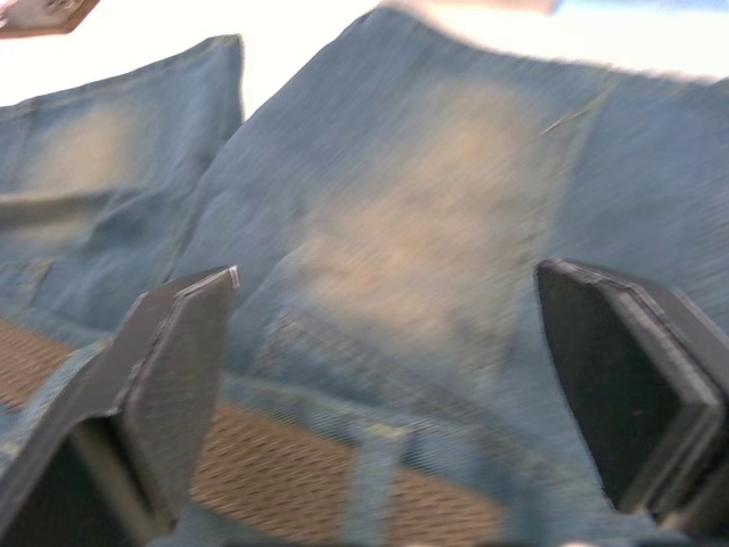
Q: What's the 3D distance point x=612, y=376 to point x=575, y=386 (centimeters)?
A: 1.3 cm
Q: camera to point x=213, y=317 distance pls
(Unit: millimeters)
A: 89 mm
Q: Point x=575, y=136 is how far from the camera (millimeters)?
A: 247 mm
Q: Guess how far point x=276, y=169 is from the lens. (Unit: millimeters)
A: 276 mm
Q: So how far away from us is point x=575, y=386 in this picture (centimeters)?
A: 8.6 cm
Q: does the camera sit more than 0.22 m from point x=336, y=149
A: Yes
